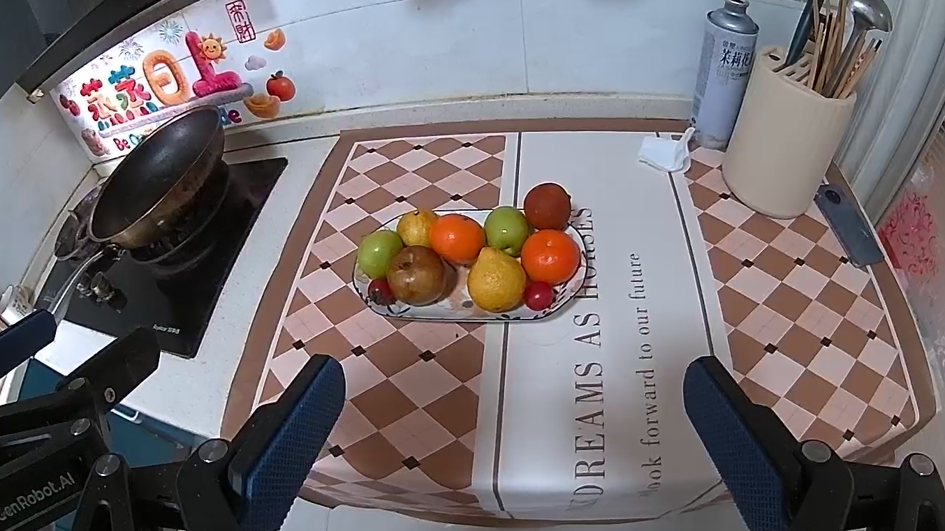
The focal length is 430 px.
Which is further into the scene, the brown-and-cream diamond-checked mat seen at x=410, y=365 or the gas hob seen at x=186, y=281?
The gas hob is the more distant one.
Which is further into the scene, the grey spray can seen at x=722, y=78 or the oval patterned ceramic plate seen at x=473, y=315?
The grey spray can is the more distant one.
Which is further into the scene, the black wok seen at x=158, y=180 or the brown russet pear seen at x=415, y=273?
The black wok is the more distant one.
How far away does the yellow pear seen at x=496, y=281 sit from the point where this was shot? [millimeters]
Close to 435mm.
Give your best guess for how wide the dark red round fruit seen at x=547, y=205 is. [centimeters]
Best guess: 5.5cm.
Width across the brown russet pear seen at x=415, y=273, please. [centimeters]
7.1cm
